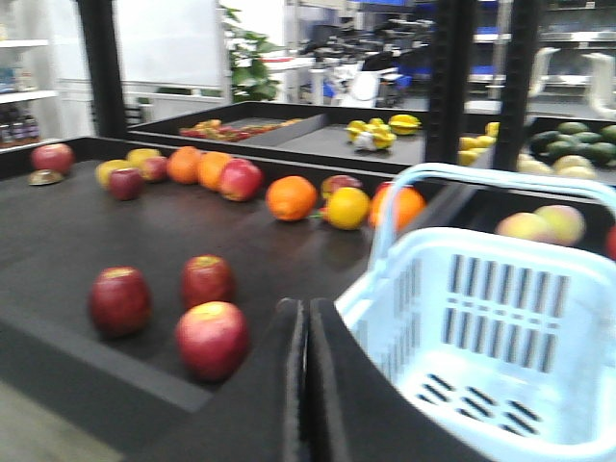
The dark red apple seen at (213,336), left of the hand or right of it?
Left
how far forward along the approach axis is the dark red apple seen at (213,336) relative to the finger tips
About 319 mm
